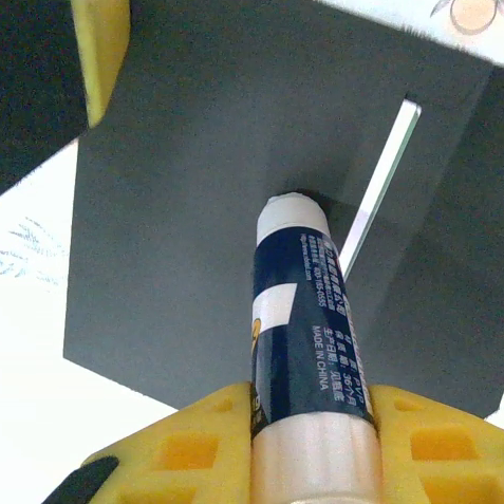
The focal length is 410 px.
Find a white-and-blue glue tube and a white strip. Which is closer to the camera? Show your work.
White-and-blue glue tube: at (317, 455), depth: about 6.6 cm
White strip: at (408, 115), depth: about 12.2 cm
Compare the depths: 6.6 < 12.2
Closer to the camera: white-and-blue glue tube
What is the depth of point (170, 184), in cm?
14.9
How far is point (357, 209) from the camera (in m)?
0.136
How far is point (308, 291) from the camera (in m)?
0.095
